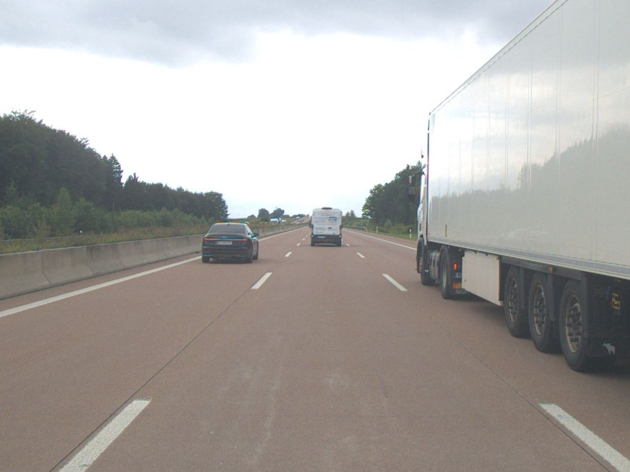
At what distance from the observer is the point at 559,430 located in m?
6.16

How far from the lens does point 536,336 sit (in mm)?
10236

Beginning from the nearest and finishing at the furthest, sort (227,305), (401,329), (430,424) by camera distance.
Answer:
(430,424) < (401,329) < (227,305)

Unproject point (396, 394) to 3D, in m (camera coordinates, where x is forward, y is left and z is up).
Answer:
(7.41, -0.74, -1.37)

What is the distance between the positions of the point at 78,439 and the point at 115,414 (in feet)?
2.65

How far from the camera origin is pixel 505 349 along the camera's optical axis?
1008 cm

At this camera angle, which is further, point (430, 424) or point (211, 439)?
point (430, 424)

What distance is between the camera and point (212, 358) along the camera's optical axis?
9313 millimetres

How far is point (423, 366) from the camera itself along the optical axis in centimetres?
882

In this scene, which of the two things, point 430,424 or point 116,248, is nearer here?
point 430,424

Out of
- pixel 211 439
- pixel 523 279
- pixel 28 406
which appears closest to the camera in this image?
pixel 211 439

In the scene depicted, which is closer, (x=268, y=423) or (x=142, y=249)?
(x=268, y=423)

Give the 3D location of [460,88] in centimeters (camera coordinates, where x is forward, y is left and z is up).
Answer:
(1528, -276, 266)

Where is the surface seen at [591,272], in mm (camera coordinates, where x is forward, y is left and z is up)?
(8107, -2776, -352)

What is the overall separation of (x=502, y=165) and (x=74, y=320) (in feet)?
22.5

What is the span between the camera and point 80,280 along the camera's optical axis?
2073 cm

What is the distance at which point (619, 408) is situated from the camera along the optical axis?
22.7ft

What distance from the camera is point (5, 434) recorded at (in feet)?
19.7

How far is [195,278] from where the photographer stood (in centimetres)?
2211

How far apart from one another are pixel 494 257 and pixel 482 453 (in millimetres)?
7386

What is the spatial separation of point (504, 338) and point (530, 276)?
0.87 meters

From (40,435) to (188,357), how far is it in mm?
3470

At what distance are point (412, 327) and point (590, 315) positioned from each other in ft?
13.6
